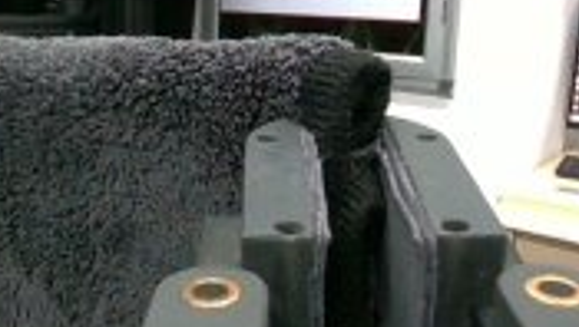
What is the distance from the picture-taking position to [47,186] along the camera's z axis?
0.15 metres

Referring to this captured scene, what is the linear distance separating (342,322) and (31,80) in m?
0.09

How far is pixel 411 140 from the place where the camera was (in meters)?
0.10

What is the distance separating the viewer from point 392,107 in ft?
4.79

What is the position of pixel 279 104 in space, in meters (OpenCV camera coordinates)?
(-0.001, -0.008, 0.101)

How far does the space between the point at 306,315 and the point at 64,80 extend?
0.09m

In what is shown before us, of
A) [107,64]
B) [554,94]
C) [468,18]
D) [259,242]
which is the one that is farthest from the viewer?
[554,94]

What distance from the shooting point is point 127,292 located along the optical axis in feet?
0.45

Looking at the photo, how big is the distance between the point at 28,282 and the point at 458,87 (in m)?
1.27

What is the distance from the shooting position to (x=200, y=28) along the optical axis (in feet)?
5.44

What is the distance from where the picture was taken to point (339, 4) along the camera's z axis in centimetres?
147.7

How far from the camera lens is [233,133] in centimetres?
10.9

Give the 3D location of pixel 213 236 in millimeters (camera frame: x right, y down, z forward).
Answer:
(-9, 8, 85)

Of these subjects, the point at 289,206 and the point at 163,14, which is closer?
the point at 289,206

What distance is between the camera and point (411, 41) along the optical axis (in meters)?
1.40

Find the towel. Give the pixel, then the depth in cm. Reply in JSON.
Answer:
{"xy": [77, 216], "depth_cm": 14.5}

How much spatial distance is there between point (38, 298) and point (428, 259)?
0.11 metres

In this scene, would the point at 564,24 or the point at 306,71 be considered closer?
the point at 306,71
